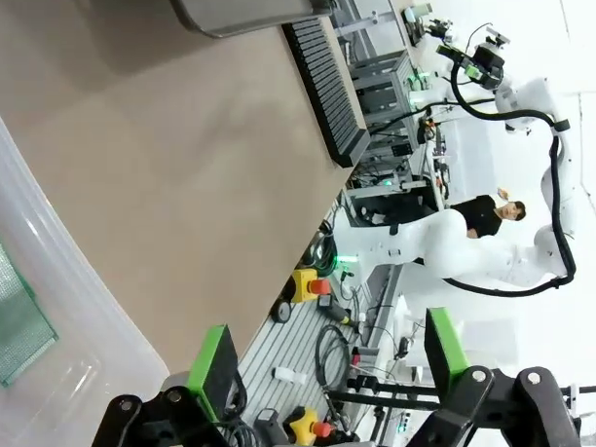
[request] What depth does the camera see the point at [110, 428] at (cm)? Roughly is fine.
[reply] 7 cm
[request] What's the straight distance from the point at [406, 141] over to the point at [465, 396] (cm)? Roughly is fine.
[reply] 266 cm
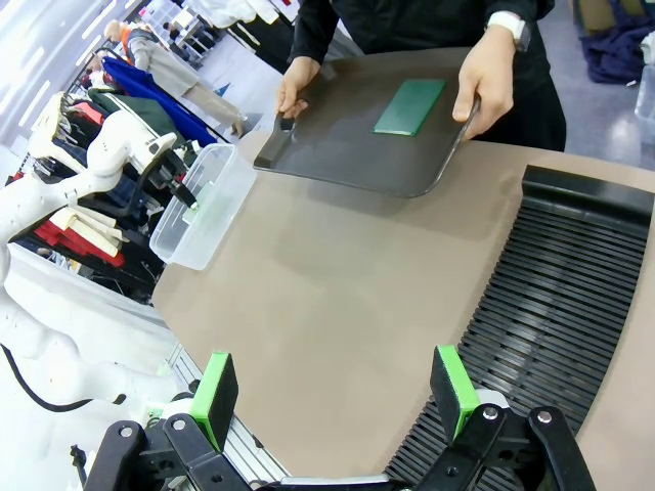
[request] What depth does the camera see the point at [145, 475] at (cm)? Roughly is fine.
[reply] 8 cm
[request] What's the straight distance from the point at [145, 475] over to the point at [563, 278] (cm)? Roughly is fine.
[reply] 43 cm
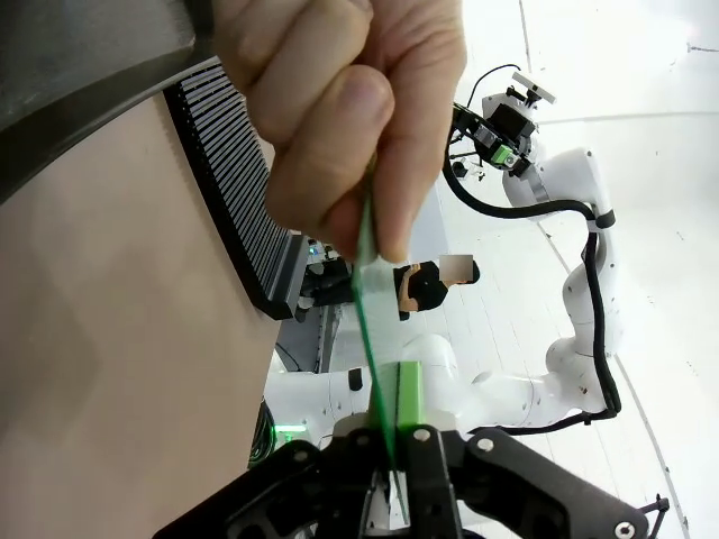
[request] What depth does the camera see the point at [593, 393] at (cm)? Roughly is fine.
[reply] 66 cm
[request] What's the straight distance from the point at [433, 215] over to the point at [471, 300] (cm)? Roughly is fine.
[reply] 186 cm
